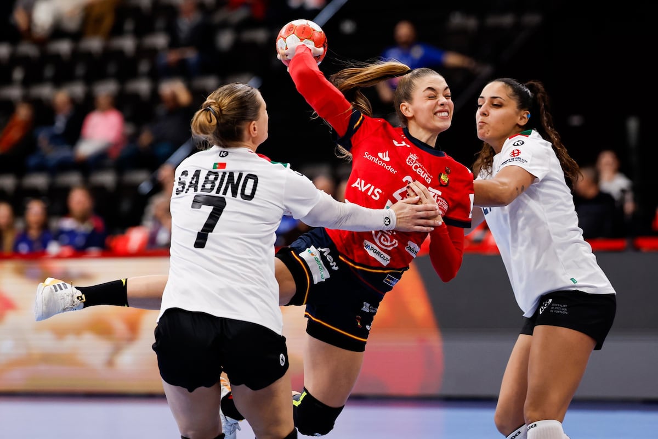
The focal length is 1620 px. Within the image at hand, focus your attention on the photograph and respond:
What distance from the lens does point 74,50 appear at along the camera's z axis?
25.5m

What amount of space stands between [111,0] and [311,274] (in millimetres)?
18322

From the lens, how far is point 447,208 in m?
8.09

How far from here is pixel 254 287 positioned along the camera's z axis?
6484 millimetres

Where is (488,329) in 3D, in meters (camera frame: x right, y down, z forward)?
(1.34, 0.92, 13.66)

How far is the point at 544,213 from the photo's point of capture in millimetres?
7961

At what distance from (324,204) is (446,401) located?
7.10 meters

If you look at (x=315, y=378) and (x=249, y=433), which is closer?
(x=315, y=378)

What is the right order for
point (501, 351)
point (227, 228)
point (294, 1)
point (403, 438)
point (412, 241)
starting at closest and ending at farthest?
point (227, 228) < point (412, 241) < point (403, 438) < point (501, 351) < point (294, 1)

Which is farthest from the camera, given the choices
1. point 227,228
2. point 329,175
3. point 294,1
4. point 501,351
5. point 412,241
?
point 294,1

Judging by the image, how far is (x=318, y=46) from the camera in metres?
8.47

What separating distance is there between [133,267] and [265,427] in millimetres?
7904

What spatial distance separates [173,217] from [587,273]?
219 centimetres

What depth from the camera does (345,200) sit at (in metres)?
8.34

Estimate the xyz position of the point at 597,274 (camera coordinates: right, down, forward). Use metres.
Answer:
(1.31, 0.27, 7.91)

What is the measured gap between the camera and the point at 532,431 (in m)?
7.39

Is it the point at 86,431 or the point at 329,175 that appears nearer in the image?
the point at 86,431

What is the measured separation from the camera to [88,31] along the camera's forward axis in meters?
25.9

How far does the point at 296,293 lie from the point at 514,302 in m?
5.64

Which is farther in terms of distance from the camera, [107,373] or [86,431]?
[107,373]

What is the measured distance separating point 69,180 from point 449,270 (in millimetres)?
14314

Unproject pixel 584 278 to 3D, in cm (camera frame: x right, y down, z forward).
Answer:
(123, 28, 782)

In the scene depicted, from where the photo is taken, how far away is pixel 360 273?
27.0 ft
